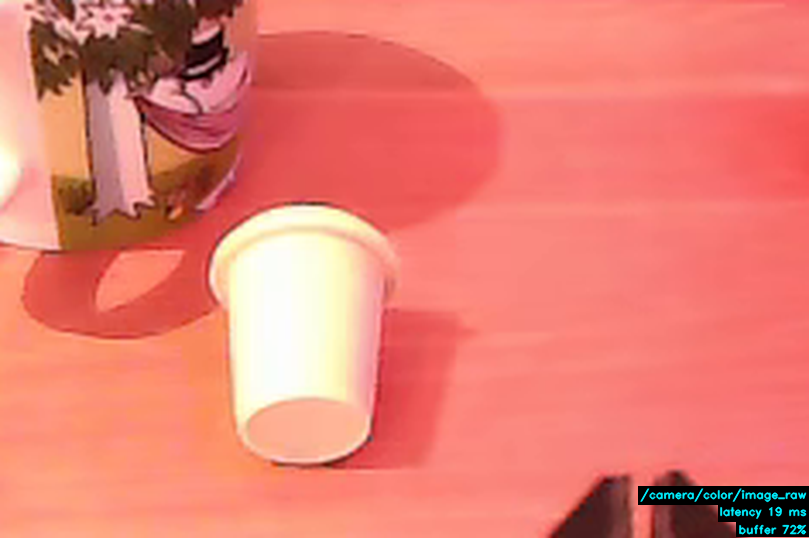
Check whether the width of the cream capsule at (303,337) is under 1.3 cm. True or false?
False
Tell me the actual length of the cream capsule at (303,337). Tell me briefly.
It comes to about 4.9 cm.
